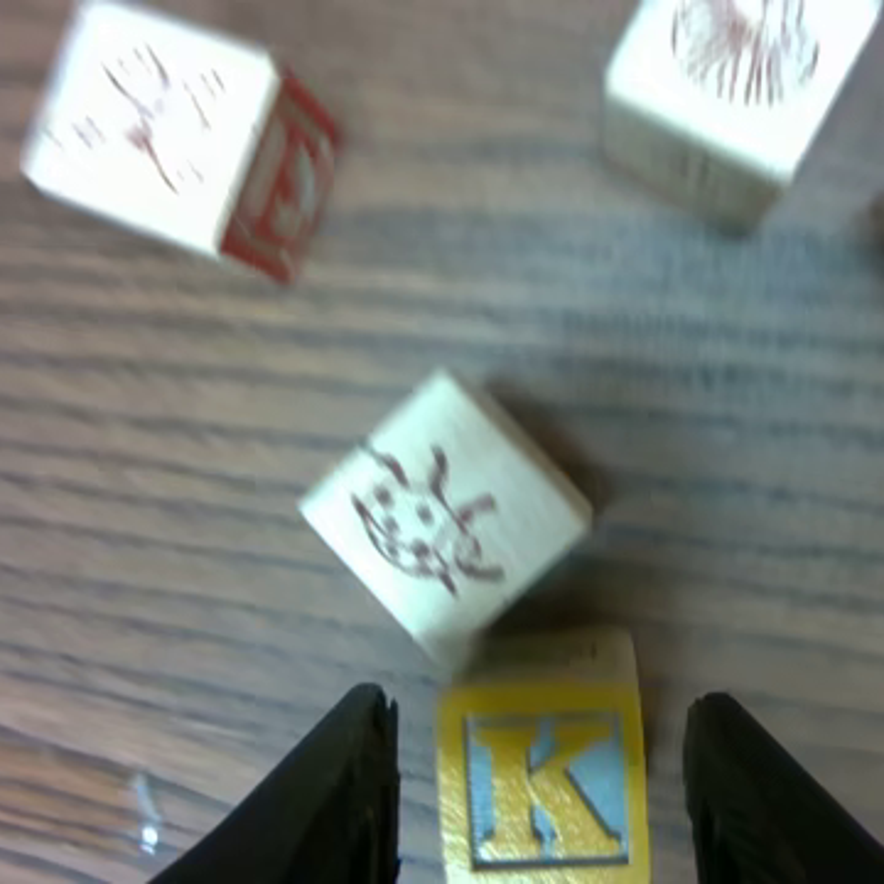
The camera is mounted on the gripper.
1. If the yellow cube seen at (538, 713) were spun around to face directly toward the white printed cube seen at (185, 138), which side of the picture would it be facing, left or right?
Left.
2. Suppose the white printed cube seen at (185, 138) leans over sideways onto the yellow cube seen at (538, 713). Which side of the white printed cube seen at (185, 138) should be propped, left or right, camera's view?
Right.
